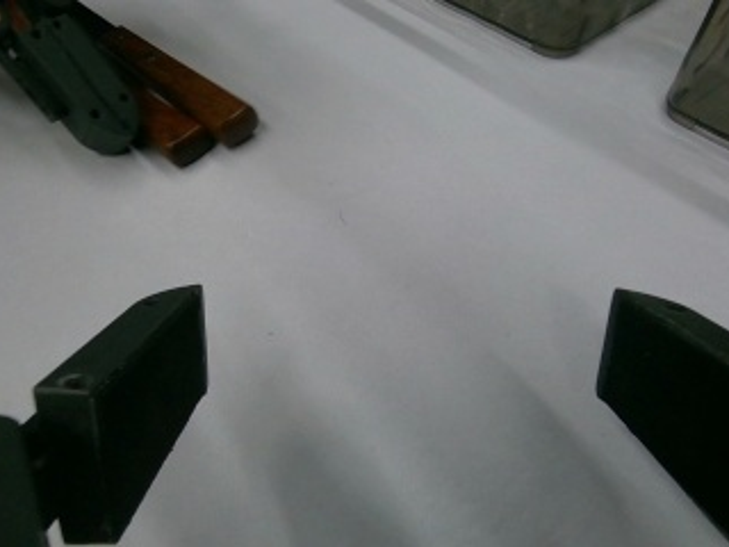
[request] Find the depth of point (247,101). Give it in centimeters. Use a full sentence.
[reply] The camera is separated from point (247,101) by 18.8 centimeters.
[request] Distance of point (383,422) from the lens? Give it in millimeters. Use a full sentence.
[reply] The z-distance from the camera to point (383,422) is 113 millimeters.
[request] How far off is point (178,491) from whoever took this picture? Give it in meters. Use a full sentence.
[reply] In camera coordinates, point (178,491) has a depth of 0.107 meters.
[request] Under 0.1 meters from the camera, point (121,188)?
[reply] No.
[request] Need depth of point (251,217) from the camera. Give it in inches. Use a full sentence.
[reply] Measured from the camera, point (251,217) is 6.0 inches away.
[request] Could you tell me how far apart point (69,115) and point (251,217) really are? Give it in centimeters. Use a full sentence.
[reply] The distance of point (69,115) from point (251,217) is about 7.6 centimeters.
